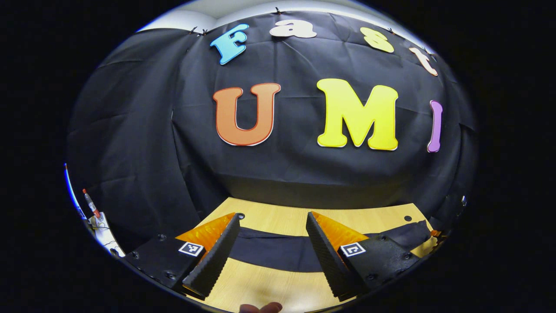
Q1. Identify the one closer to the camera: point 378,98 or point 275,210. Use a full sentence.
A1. In the depth comparison of point 378,98 and point 275,210, the closer one is point 378,98.

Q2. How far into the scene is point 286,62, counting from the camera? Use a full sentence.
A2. The camera is separated from point 286,62 by 18.2 inches.

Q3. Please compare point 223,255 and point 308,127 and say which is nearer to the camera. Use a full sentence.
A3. For point 223,255 versus point 308,127, closer to the camera is point 223,255.

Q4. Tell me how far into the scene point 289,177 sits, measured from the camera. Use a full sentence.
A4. Relative to the camera, point 289,177 sits at a depth of 22.5 inches.

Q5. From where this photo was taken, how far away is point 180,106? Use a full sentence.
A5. The distance between the lens and point 180,106 is 22.7 inches.

